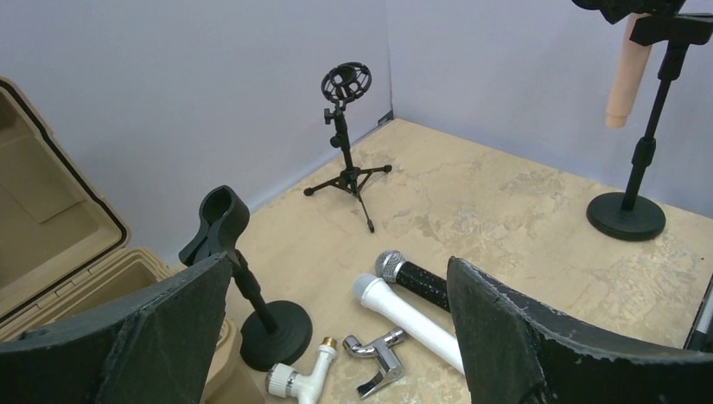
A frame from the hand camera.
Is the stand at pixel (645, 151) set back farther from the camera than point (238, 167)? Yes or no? no
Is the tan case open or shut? Open
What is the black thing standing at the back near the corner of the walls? It is a small tripod microphone stand with a round shock mount on top.
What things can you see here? There are three black microphone stands, a black microphone with a silver head, a white microphone-shaped object, a peach-coloured cylinder, a chrome tap, a white pipe fitting with a valve knob, and a tan case.
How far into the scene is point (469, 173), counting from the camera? approximately 30.7 in
